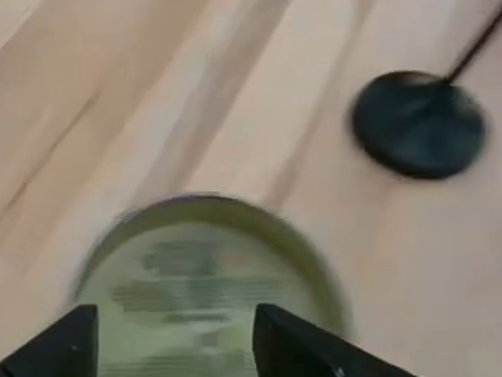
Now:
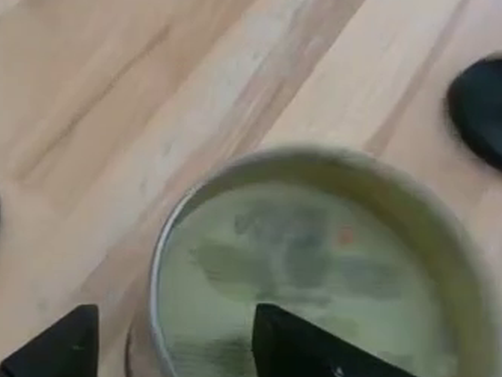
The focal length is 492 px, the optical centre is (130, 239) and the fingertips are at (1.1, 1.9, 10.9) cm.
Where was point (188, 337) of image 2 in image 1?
[111, 363]
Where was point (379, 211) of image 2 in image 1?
[258, 238]
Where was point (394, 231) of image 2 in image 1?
[273, 252]
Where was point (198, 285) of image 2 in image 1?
[117, 317]
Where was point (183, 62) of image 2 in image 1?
[113, 122]
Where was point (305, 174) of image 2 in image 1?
[199, 213]
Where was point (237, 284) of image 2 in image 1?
[149, 312]
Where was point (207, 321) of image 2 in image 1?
[128, 349]
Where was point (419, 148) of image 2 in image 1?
[329, 165]
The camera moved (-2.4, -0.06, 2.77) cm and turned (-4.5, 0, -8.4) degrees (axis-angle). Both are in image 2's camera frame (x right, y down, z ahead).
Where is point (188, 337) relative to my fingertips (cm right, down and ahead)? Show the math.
Same point in image 1: (111, 363)
Lens distortion: small
Without the rotation = (111, 363) rotated by (4.5, 0, 8.4) degrees = (96, 319)
Parallax in x = 96 - 188 = -92 px
Pixels from centre = 96 - 130 = -34 px
Depth = (focal length * move right - pixels from centre * move ahead) / parallax = (492 * (-2.4) - (-34) * 2.77) / (-92) = (-1180.8 - (-94.18)) / (-92) = -1086.62 / (-92) = 11.8 cm
Right of the camera = (x - centre x) * depth / focal length = (188 - 130) * 11.8 / 492 = 1.4 cm
Down from the camera = (y - centre y) * depth / focal length = (337 - 239) * 11.8 / 492 = 2.4 cm
Offset = (right, down, depth) - fingertips = (1.4, 2.4, 11.8) - (1.1, 1.9, 10.9) = (0.3, 0.5, 0.9) cm
Between the fingers? maybe
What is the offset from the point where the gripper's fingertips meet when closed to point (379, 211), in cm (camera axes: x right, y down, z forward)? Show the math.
Same point in image 1: (258, 238)
Lens distortion: small
Without the rotation = (258, 238) rotated by (4.5, 0, 8.4) degrees = (260, 218)
Parallax in x = 260 - 379 = -119 px
Pixels from centre = 260 - 130 = 130 px
Depth = (focal length * move right - pixels from centre * move ahead) / parallax = (492 * (-2.4) - 130 * 2.77) / (-119) = (-1180.8 - 360.1) / (-119) = -1540.9 / (-119) = 12.9 cm
Right of the camera = (x - centre x) * depth / focal length = (379 - 130) * 12.9 / 492 = 6.5 cm
Down from the camera = (y - centre y) * depth / focal length = (211 - 239) * 12.9 / 492 = -0.7 cm
Offset = (right, down, depth) - fingertips = (6.5, -0.7, 12.9) - (1.1, 1.9, 10.9) = (5.4, -2.6, 2.0) cm
Between the fingers? no
